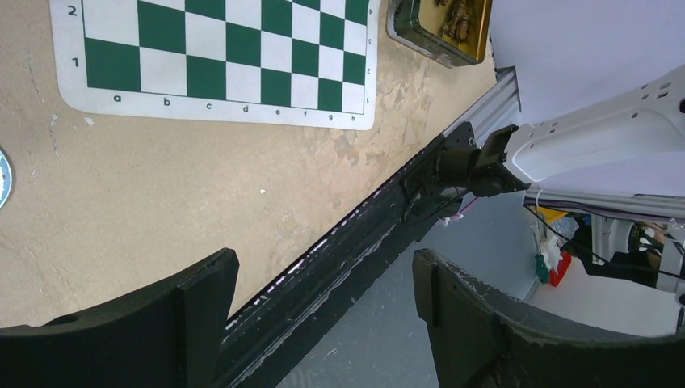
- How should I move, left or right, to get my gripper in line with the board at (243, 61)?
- left
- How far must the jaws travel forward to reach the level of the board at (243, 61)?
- roughly 25.4 centimetres
